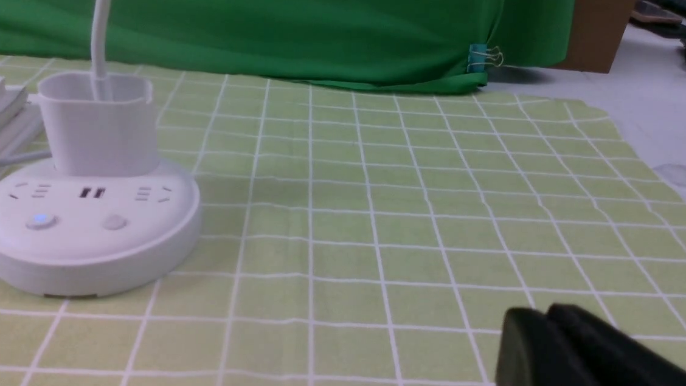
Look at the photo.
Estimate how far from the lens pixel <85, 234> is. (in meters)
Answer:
The depth is 0.31 m.
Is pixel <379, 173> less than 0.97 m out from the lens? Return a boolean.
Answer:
True
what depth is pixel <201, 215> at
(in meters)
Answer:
Maybe 0.39 m.
